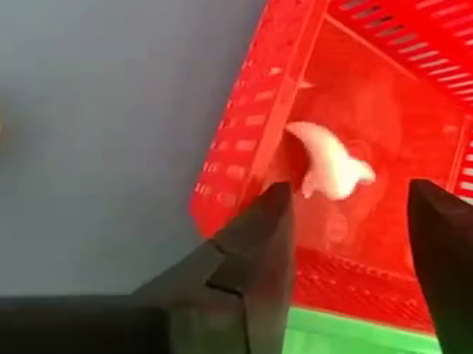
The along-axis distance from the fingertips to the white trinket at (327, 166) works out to 5.0 cm.
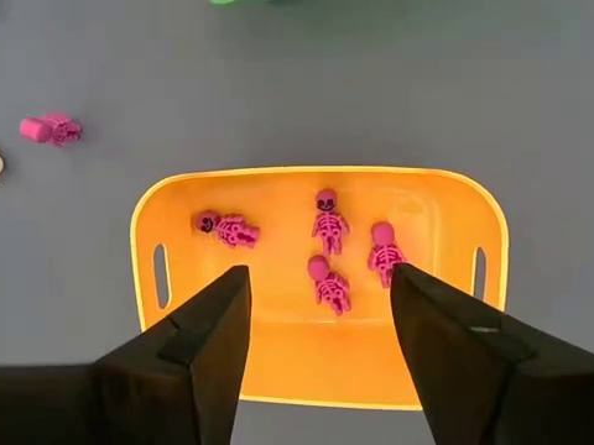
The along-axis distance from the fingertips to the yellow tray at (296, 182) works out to 11.0 cm.
